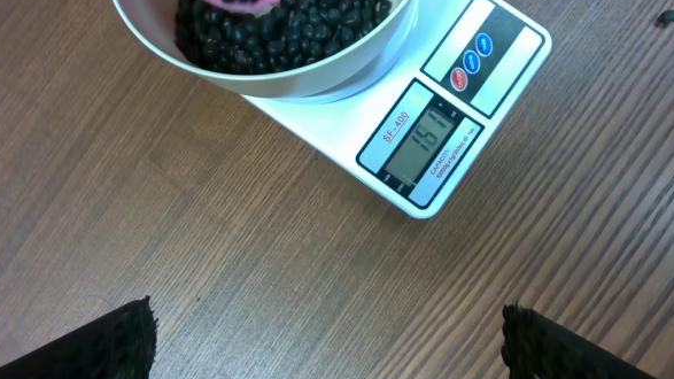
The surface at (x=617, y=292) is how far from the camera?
23.1 centimetres
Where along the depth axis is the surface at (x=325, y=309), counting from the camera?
24.8 centimetres
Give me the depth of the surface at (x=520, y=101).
25.5 centimetres
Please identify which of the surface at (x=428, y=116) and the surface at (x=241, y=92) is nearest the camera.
the surface at (x=241, y=92)
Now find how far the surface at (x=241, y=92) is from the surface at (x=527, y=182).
18.9 centimetres
